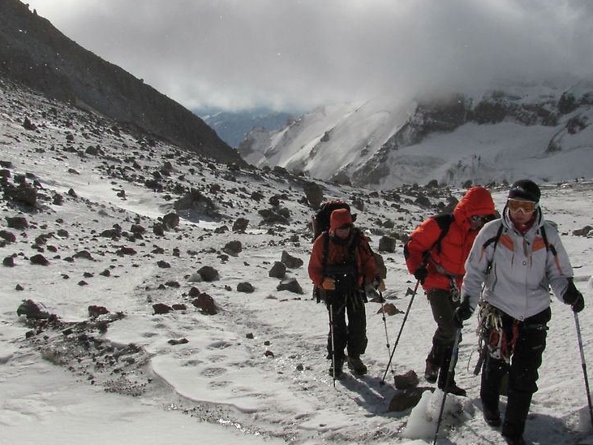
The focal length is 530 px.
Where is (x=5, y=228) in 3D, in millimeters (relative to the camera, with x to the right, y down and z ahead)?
(-7659, 171, 14311)

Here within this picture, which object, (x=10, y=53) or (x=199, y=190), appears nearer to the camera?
(x=199, y=190)

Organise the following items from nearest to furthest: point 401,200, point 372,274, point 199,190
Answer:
1. point 372,274
2. point 199,190
3. point 401,200

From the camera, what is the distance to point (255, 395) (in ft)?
16.9

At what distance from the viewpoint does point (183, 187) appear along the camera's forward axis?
963 inches

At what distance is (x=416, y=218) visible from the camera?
84.2 ft

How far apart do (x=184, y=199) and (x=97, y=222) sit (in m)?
4.88

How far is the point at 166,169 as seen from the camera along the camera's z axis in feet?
90.4

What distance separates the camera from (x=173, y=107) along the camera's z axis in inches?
2409

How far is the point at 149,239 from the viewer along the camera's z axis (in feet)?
52.6

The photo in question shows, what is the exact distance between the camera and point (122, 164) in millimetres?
27361

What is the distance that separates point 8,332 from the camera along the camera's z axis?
7.08 meters

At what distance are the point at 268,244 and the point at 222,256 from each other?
2.94 meters

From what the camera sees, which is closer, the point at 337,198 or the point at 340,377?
the point at 340,377

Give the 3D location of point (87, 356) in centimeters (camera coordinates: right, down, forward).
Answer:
(-247, 158, 631)

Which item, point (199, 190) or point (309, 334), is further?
point (199, 190)

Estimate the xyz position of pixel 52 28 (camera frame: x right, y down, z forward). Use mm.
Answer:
(-24466, -19455, 55172)

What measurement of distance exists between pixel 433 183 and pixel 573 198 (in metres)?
17.1

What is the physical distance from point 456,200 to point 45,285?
25685 millimetres

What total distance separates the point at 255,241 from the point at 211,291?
683 centimetres

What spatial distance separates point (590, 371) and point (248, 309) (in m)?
5.51

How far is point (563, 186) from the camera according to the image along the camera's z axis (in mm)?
38670

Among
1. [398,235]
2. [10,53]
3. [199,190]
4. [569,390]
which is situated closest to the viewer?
[569,390]
